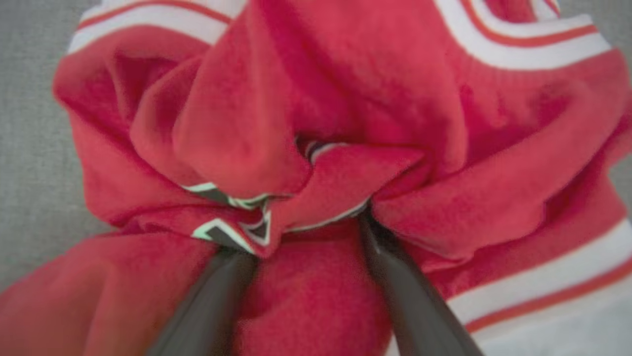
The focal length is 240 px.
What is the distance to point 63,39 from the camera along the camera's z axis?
101mm

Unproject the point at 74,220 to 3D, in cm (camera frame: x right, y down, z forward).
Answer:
(-9.7, 2.0, 9.4)

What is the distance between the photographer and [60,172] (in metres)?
0.095

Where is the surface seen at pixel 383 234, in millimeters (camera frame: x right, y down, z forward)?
(24, 22, 86)

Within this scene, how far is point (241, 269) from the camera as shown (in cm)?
7.8

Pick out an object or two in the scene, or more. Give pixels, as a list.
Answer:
- red folds (345, 89)

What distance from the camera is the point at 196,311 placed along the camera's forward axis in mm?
60

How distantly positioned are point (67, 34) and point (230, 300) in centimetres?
13.5

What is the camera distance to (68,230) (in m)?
0.093

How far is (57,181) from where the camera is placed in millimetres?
95

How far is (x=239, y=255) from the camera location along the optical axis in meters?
0.080

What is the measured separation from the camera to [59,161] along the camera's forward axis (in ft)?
0.314
